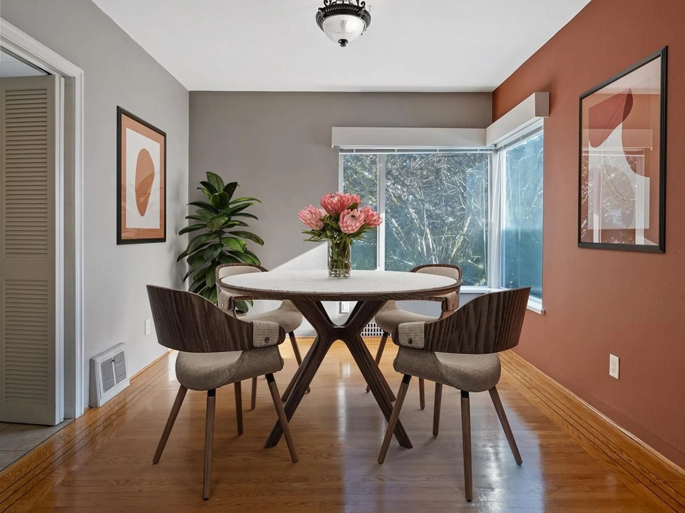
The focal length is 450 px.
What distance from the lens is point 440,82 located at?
4.25 metres

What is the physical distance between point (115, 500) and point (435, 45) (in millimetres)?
3394

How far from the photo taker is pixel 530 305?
362 cm

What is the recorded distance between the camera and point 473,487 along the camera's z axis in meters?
1.88

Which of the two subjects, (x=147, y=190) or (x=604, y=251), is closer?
(x=604, y=251)

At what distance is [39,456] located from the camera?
7.04 feet

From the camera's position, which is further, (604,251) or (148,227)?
(148,227)

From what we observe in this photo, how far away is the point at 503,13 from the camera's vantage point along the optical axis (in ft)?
9.30

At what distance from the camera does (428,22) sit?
2.94m

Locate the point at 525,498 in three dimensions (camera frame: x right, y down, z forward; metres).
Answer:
(0.72, 0.95, 1.81)

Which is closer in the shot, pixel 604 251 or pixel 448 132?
pixel 604 251

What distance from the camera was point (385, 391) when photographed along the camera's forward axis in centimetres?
237

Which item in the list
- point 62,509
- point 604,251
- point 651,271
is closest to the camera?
point 62,509

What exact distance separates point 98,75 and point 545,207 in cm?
324

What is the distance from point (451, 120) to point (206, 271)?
2870 mm

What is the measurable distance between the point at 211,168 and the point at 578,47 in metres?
3.44

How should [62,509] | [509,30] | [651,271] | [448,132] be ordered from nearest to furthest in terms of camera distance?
[62,509]
[651,271]
[509,30]
[448,132]

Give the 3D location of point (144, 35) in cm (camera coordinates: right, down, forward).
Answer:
(-142, -159, 316)

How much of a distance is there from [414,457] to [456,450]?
22cm

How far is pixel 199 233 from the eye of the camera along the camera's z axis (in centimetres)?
469

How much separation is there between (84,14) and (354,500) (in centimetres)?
296

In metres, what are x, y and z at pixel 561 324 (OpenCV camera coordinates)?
(1.52, 0.47, 3.14)

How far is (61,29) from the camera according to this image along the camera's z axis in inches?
93.8
